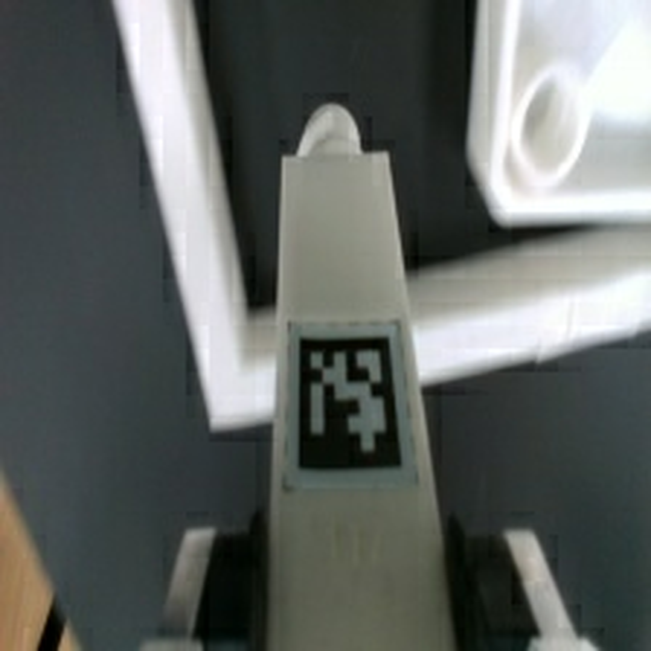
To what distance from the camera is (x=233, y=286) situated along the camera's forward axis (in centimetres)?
23.7

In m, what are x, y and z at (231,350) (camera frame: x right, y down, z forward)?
(-0.050, 0.008, 0.231)

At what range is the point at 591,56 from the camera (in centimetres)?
21.8

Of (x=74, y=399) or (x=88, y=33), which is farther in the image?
(x=74, y=399)

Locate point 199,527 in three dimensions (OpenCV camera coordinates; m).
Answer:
(-0.087, 0.078, 0.307)

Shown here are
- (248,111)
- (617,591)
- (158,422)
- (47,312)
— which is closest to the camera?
(248,111)

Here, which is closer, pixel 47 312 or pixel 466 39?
pixel 466 39

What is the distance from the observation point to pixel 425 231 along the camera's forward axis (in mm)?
247

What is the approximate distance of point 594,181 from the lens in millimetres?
229

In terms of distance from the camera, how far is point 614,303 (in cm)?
23.1

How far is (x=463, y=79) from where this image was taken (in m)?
0.223

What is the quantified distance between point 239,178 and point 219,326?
0.044 m

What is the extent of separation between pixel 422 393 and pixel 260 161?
0.409ft

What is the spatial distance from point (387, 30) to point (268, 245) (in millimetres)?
86

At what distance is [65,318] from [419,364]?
194mm

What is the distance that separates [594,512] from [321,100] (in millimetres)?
245

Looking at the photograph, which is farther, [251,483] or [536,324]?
[251,483]

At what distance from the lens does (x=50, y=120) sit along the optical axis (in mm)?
222

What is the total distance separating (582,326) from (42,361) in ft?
0.965

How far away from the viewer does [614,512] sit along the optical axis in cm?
31.5

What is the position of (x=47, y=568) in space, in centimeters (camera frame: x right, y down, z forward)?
(-19.2, 9.5, 31.3)

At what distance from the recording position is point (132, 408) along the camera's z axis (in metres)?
0.275

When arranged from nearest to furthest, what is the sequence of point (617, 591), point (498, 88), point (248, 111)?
point (498, 88) < point (248, 111) < point (617, 591)
